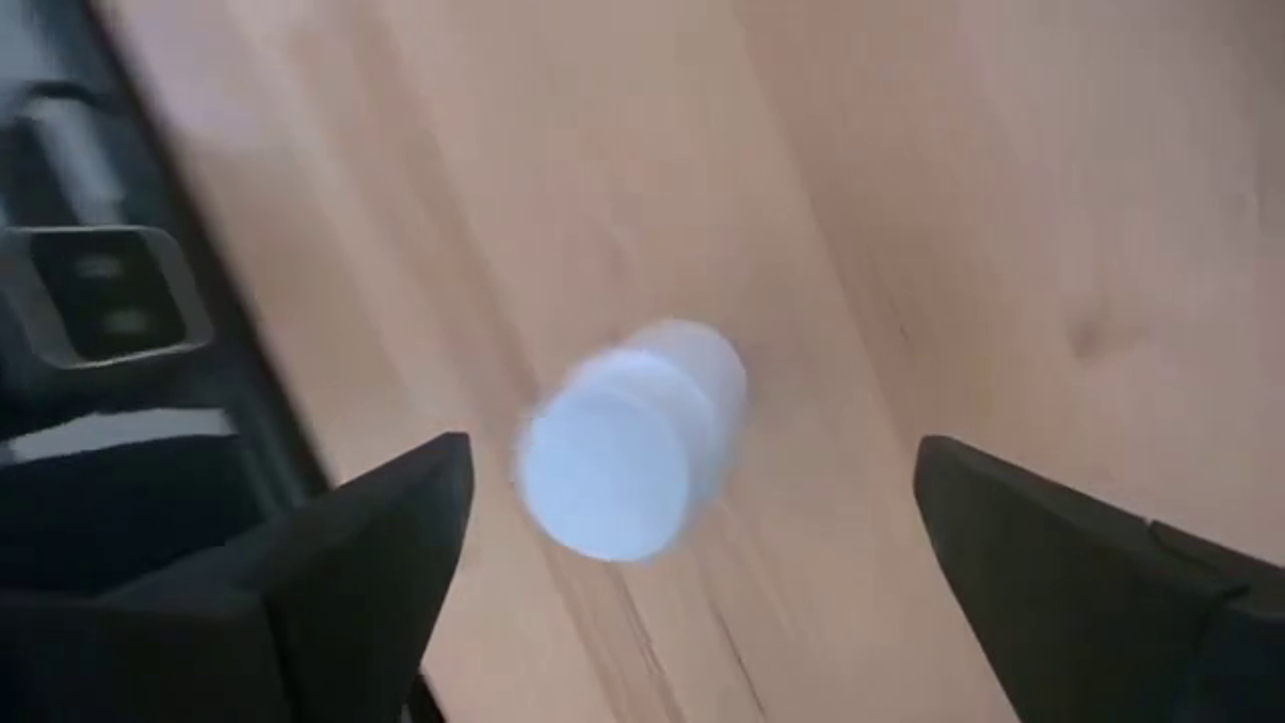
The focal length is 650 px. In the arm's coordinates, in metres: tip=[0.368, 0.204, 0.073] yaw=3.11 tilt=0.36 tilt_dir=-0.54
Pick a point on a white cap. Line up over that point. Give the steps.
White cap: at (627, 440)
Spot straight below the gripper: (769, 377)
Error right in the image ≈ -0.018 m
Error up in the image ≈ 0.000 m
Image right, in the arm's axes = (cos(yaw), sin(yaw)) = (cos(3.11), sin(3.11)) = (-1.000, 0.032)
Image up, in the arm's axes = (-sin(yaw), cos(yaw)) = (-0.032, -1.000)
Move = error right × image right + error up × image up = -0.018 × (-1.000, 0.032) + 0.000 × (-0.032, -1.000) = (0.018, -0.001) m
New position = tip + move = (0.368, 0.204) + (0.018, -0.001) = (0.386, 0.203) m
Length of the move = √(0.018² + (-0.001)²) = 0.018 m
Lined up before the move (within 0.02 m)? 0.018 < 0.02, so yes
